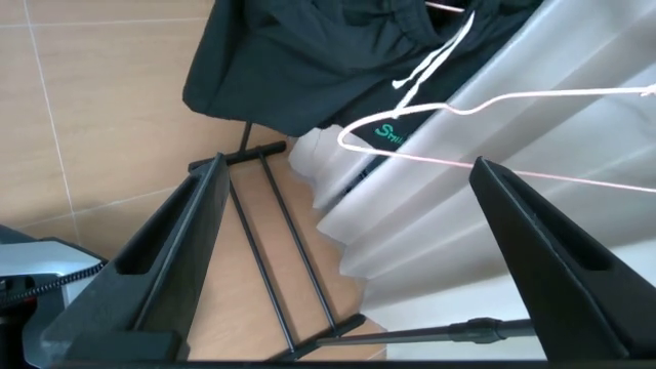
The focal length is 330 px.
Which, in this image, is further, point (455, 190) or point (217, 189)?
point (455, 190)

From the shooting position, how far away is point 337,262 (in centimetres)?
131.1

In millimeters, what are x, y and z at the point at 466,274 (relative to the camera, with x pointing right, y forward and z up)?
(326, 794, -210)

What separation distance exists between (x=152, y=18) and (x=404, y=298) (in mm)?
1635

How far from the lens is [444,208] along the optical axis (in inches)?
29.98

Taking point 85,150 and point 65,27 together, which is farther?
point 65,27

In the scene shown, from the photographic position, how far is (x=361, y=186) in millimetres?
1005

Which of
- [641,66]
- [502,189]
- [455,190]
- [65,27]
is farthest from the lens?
[65,27]

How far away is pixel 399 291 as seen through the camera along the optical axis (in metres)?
1.081

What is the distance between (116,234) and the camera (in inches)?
44.45

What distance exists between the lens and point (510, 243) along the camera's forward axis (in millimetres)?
128

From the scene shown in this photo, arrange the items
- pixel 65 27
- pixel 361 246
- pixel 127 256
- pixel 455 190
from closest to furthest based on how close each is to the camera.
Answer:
pixel 127 256 < pixel 455 190 < pixel 361 246 < pixel 65 27

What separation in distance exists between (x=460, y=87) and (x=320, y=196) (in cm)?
80.6

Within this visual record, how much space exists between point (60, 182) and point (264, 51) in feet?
3.414

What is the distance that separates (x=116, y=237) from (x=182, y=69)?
2.602ft

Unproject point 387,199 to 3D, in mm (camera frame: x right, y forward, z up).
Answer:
(175, 999, -41)

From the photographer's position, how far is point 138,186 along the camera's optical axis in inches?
47.95

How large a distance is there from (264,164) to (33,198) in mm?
784

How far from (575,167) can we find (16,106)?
1.683 meters

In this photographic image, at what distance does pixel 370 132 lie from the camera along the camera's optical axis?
794 mm

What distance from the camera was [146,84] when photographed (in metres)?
1.400

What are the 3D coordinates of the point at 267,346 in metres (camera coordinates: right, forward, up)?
(-0.208, 1.116, -0.540)

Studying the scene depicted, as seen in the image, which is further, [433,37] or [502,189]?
[433,37]
